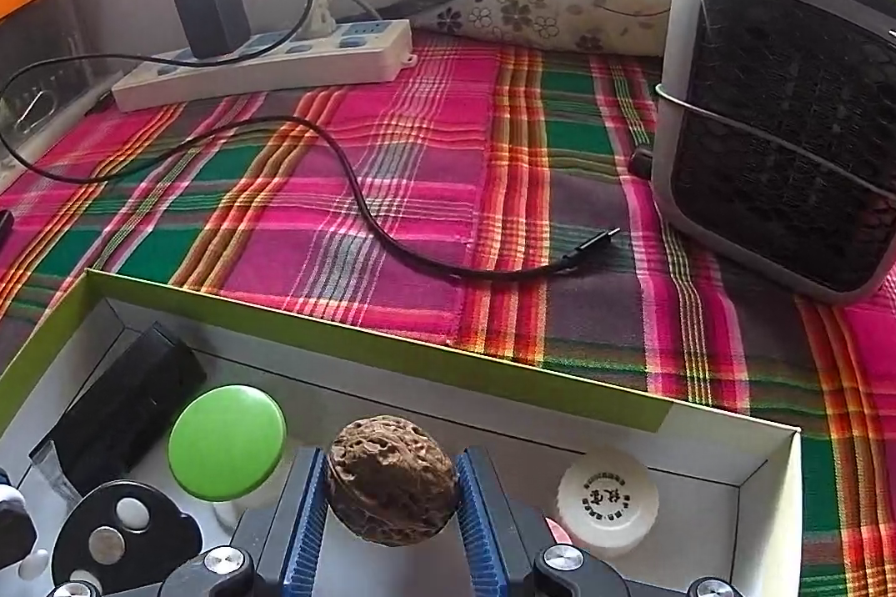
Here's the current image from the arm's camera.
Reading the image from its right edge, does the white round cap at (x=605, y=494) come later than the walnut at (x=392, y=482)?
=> no
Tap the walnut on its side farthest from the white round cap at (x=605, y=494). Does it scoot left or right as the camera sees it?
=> right
